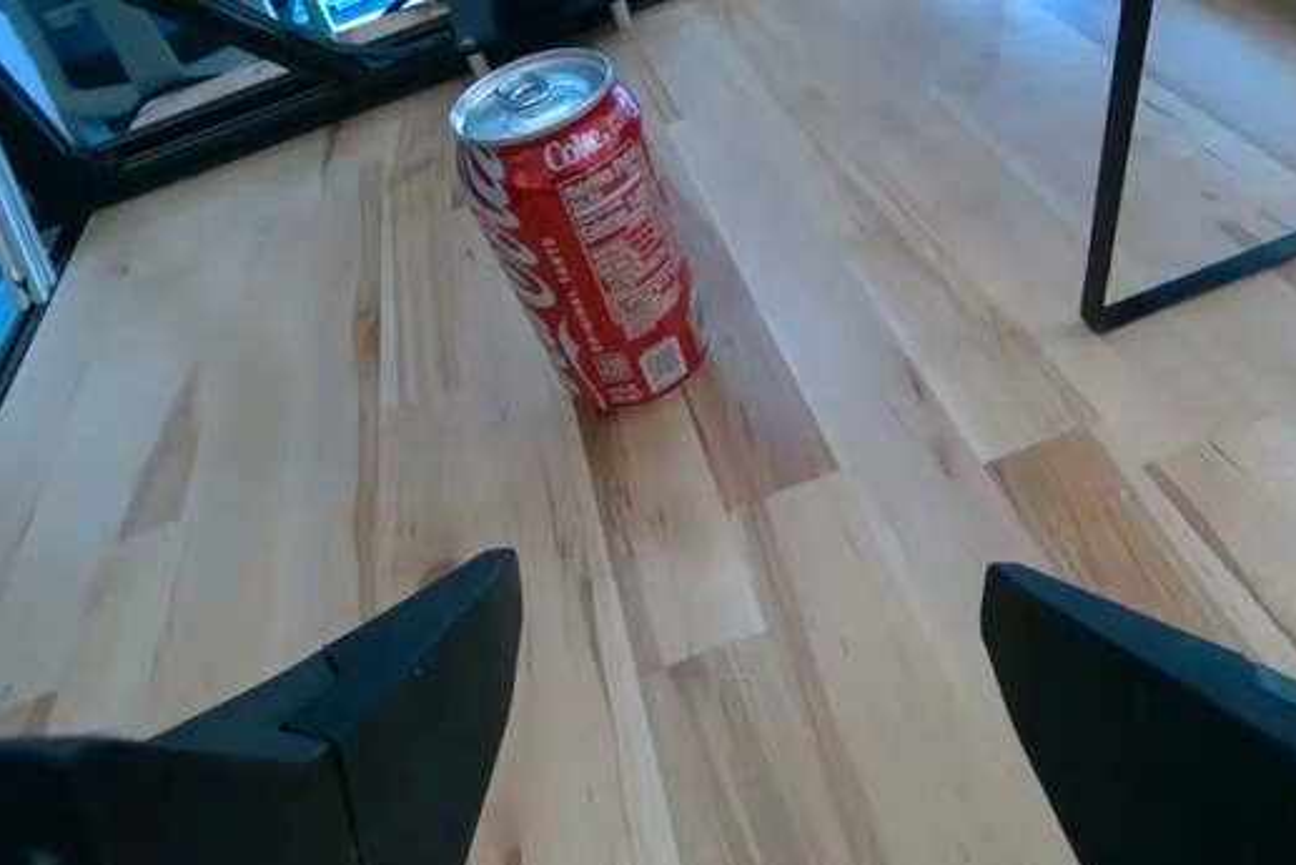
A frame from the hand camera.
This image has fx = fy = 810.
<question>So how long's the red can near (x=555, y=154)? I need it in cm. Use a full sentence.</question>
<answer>Measured along its longest side, the red can near (x=555, y=154) is about 12.7 cm.</answer>
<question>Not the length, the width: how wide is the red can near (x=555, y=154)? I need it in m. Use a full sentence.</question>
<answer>Measured across, the red can near (x=555, y=154) comes to 0.061 m.</answer>
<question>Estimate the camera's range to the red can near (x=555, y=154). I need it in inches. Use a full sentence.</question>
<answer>The distance between the lens and the red can near (x=555, y=154) is 9.7 in.</answer>
